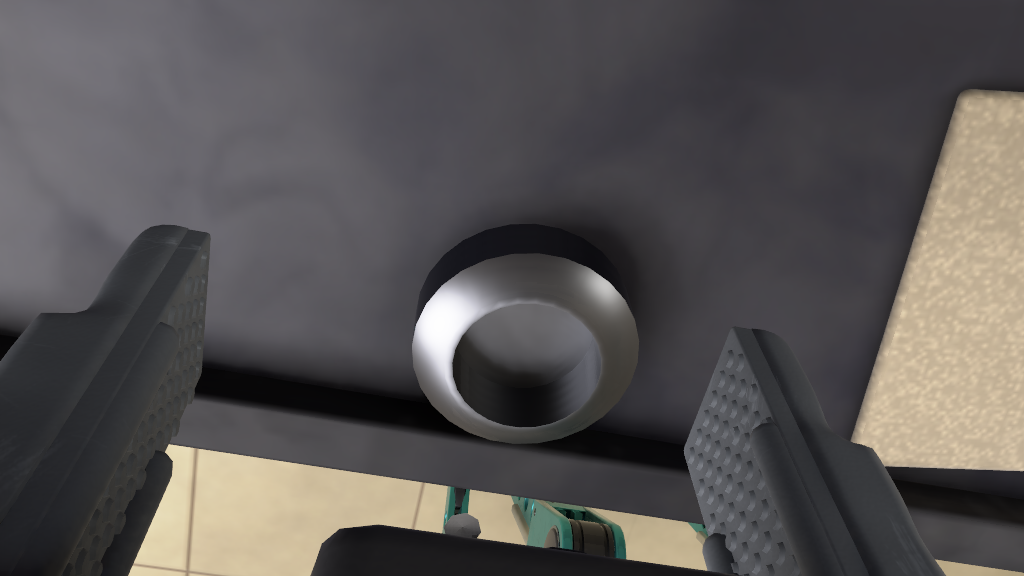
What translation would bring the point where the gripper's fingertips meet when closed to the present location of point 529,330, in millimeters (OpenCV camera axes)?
(13, 0, 79)

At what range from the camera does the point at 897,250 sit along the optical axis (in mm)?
234

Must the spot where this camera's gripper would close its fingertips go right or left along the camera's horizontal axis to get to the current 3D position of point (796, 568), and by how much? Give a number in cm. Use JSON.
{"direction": "right", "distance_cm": 4.5}

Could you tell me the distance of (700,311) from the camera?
24.2cm

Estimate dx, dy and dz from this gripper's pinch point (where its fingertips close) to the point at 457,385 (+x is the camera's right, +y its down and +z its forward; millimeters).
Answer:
(-5, 13, 69)

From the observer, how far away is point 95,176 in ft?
0.717

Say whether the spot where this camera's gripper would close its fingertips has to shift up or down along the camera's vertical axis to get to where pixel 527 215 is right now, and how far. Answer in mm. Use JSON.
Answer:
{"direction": "up", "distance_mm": 28}

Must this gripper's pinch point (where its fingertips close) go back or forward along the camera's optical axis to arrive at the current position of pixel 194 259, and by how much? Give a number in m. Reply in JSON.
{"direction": "back", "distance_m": 0.020}

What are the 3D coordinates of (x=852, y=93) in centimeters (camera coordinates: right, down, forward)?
(7.9, -4.5, 21.4)

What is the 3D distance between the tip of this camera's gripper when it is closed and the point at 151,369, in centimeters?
5.7

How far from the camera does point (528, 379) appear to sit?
244 millimetres

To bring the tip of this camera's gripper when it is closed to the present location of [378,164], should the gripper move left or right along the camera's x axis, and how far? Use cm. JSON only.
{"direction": "left", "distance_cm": 2.4}

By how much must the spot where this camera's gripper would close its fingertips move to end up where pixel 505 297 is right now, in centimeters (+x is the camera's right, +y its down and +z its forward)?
(0.7, -0.8, 5.5)

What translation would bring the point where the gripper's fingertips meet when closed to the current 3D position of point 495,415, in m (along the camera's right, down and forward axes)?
(0.004, 0.022, 0.075)

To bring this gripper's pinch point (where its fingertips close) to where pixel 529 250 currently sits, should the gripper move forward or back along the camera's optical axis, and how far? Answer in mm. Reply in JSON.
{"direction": "forward", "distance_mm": 57}

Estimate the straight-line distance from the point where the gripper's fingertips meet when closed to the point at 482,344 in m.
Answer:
0.081

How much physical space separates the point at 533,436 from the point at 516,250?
51 mm

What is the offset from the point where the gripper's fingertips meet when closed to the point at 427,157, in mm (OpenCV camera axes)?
(-12, -41, 61)

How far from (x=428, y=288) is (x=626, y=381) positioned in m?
0.055

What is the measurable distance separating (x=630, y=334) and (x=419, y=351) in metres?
0.051
